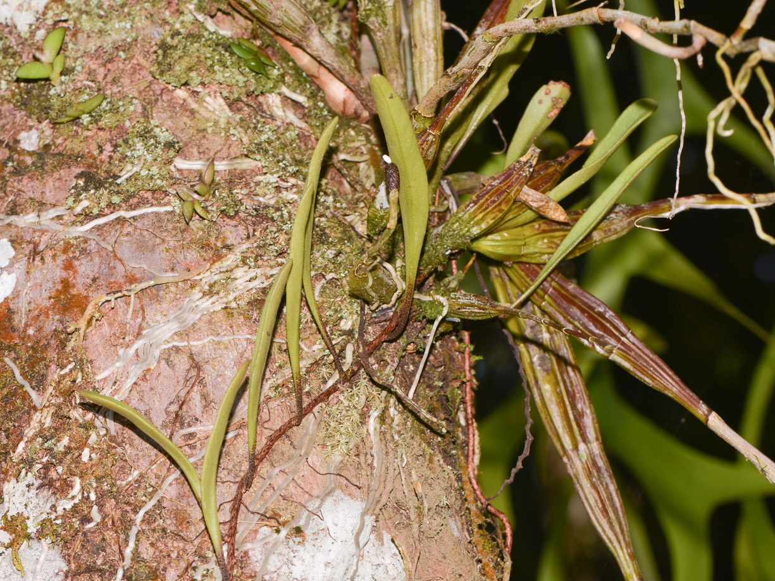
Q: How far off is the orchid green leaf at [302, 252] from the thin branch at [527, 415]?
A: 9.4 cm
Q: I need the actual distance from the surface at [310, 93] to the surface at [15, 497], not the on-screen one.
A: 15.1 cm
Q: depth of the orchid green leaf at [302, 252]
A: 15.6 cm
